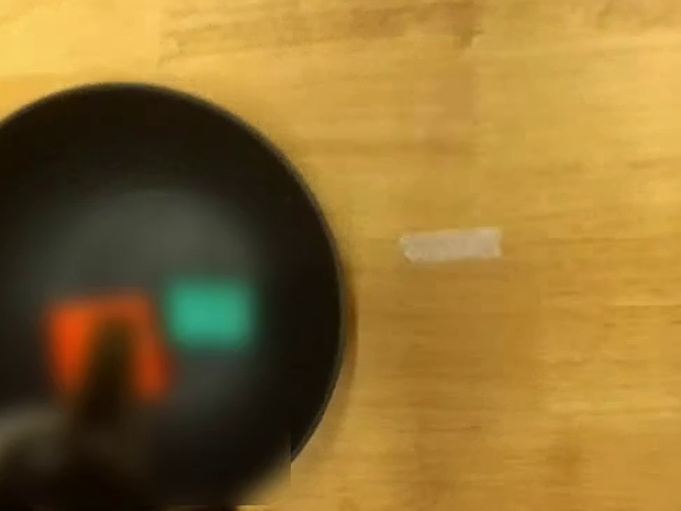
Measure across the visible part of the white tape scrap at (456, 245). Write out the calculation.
Actual span ≈ 4.0 cm
Opposite edges: (402, 249), (501, 242)
Span in pixels = sqrt((501 - 402)^2 + (249 - 242)^2) = 99 px
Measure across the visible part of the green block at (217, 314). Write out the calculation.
Actual span ≈ 3.9 cm
Opposite edges: (165, 314), (255, 314)
Span in pixels = 255 - 165 = 90 px
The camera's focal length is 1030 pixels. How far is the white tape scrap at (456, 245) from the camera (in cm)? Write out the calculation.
Distance = focal length * actual span / span in pixels = 1030 * 4.0 / 99 = 41.6 cm
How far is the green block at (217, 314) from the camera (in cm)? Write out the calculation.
Distance = focal length * actual span / span in pixels = 1030 * 3.9 / 90 = 44.6 cm
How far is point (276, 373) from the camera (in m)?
0.436
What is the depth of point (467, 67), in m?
0.415
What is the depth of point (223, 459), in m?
0.443
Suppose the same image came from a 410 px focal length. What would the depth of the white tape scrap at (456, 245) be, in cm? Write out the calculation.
Distance = focal length * actual span / span in pixels = 410 * 4.0 / 99 = 16.6 cm
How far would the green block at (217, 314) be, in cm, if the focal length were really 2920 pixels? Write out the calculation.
Distance = focal length * actual span / span in pixels = 2920 * 3.9 / 90 = 126.5 cm
